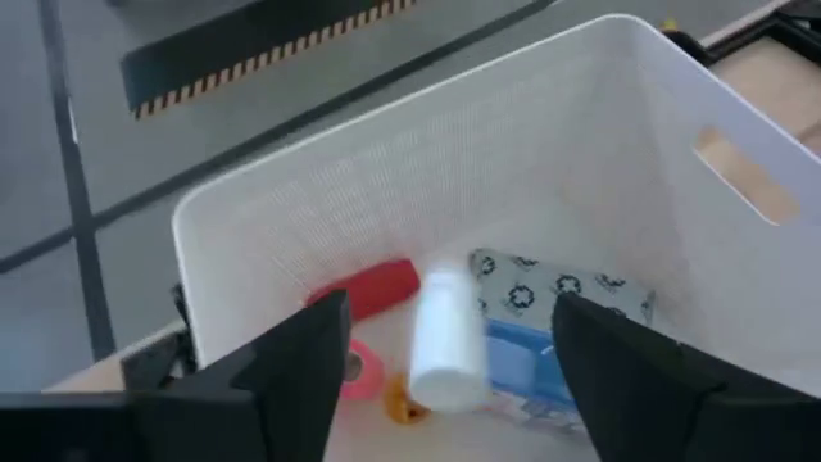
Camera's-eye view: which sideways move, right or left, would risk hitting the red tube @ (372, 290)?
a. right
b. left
b
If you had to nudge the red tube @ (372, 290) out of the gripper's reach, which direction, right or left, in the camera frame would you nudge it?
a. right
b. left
b
